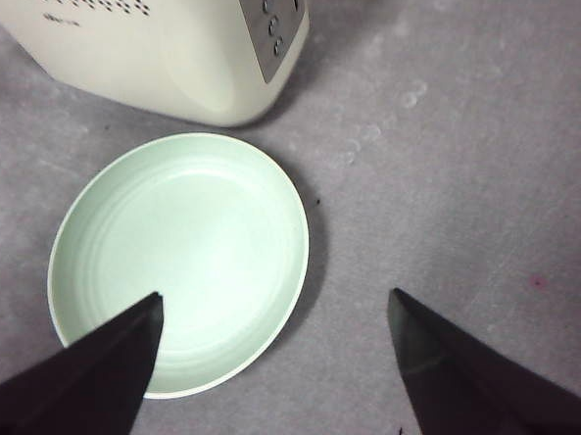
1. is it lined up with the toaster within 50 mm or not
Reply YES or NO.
NO.
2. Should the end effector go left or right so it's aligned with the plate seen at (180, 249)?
Left.
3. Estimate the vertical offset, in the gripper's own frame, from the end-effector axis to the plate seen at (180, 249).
92 mm down.
